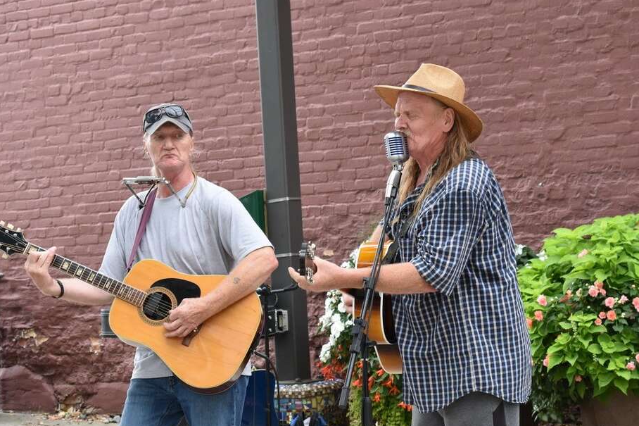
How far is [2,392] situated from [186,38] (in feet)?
11.5

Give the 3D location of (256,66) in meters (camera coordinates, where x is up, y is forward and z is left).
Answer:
(1.16, 7.77, 0.50)

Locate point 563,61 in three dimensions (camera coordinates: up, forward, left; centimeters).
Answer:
(105, 684, -169)

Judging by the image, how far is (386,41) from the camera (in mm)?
7317

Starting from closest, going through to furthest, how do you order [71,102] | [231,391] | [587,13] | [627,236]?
1. [231,391]
2. [627,236]
3. [587,13]
4. [71,102]

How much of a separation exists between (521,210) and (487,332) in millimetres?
3933

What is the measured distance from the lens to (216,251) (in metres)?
3.93

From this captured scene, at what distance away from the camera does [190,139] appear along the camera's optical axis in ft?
13.2

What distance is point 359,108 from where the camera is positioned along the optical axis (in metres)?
7.40

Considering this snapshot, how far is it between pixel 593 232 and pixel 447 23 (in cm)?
220

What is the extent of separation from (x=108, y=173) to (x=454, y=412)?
5.65 metres

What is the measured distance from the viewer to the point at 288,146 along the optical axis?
19.7ft

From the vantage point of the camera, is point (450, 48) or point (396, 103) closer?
point (396, 103)

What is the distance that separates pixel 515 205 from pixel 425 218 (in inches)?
154

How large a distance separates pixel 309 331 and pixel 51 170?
2750mm

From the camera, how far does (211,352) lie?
3777 mm

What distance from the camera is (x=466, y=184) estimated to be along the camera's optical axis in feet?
10.3

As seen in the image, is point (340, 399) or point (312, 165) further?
point (312, 165)

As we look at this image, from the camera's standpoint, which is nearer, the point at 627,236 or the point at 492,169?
the point at 627,236

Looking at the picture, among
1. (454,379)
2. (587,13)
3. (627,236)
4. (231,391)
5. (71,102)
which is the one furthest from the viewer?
(71,102)

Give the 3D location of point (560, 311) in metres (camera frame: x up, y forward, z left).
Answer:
(-0.54, 5.40, -1.31)

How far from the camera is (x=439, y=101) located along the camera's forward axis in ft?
11.0

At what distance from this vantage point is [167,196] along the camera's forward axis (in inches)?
157
